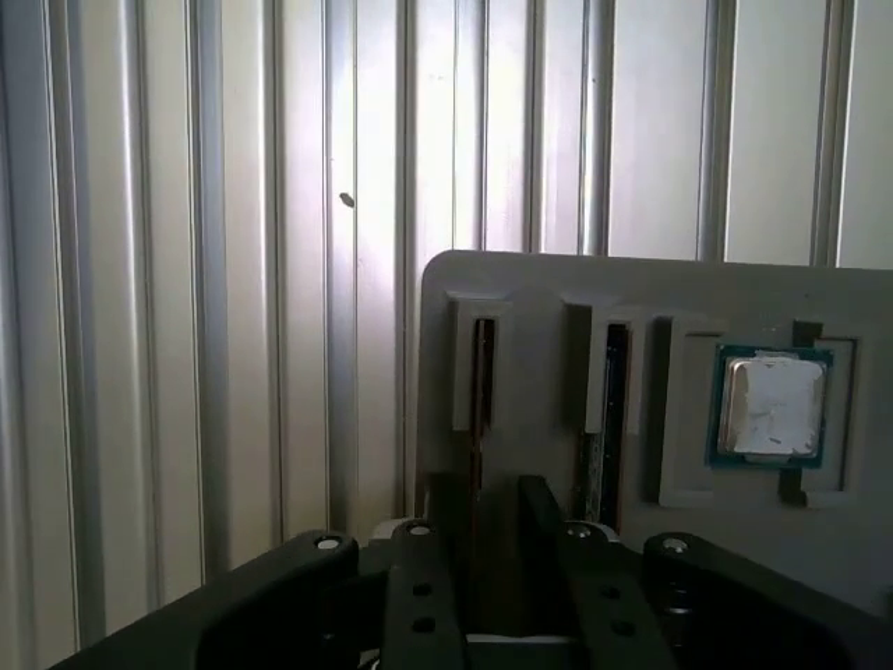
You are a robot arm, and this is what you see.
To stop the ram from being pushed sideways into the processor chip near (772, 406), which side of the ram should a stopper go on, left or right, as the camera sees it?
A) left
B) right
B

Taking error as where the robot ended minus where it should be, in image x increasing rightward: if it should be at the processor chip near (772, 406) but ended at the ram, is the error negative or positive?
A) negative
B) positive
A

